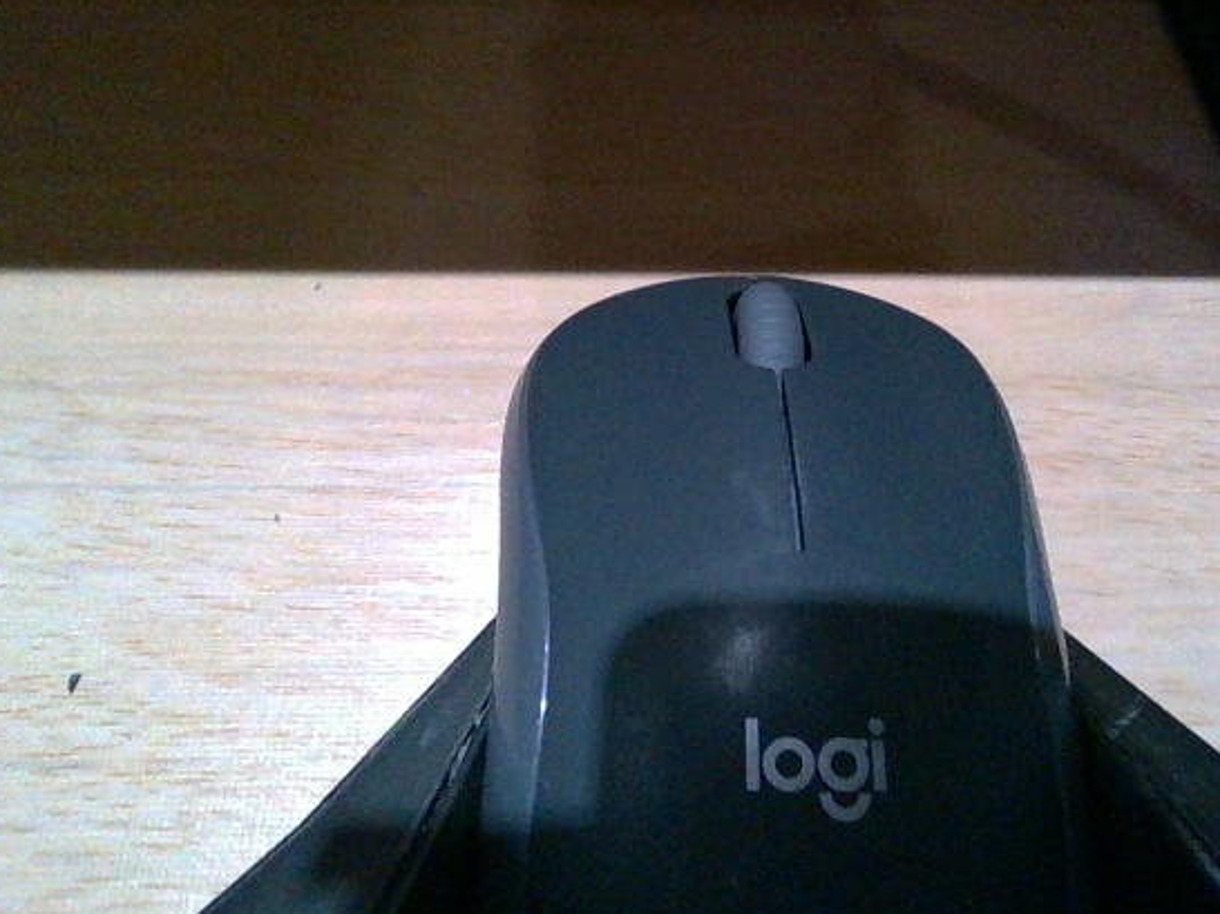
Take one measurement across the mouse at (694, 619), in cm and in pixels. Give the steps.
True span ≈ 5.2 cm
Endpoints: (499, 619), (1058, 619)
Apparent span = 1058 - 499 = 559 px
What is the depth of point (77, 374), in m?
0.127
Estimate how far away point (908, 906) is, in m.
0.068
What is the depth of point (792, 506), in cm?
8.2
